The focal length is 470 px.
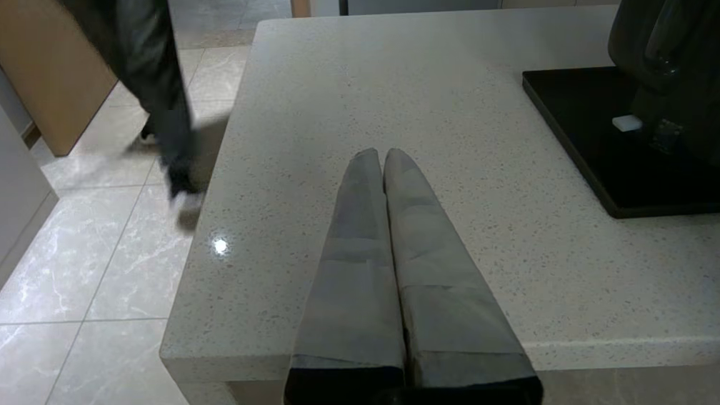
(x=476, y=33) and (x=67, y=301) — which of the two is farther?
(x=67, y=301)

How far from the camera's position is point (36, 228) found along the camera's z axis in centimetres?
162.8

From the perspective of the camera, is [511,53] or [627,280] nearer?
[627,280]

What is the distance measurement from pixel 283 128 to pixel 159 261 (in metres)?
1.15

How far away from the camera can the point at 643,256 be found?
15.78 inches

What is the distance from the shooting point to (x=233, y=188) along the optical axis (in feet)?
1.57

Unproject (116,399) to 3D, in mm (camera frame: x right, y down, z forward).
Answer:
(-634, 512, 1187)

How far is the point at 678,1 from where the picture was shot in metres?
0.34

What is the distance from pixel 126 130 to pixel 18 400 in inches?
50.40

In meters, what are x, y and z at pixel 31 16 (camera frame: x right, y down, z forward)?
(-1.300, -0.739, 1.751)

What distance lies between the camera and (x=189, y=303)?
0.38 m

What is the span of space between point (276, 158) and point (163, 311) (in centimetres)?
106.1

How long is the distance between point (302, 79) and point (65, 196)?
1.57m

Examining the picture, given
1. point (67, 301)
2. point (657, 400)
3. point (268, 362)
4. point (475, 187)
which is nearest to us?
point (268, 362)

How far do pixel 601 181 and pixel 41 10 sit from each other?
2.20 meters

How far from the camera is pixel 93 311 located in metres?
1.38

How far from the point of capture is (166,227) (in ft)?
5.37

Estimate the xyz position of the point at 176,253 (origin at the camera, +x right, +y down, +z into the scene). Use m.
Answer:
(-0.616, 0.170, 1.541)

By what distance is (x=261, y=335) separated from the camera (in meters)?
0.36

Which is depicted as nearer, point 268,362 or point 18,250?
point 268,362

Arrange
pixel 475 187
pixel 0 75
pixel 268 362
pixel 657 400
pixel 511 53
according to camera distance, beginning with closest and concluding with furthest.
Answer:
pixel 268 362
pixel 475 187
pixel 511 53
pixel 657 400
pixel 0 75

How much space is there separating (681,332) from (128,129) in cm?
225.1

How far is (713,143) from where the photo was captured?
42.1cm
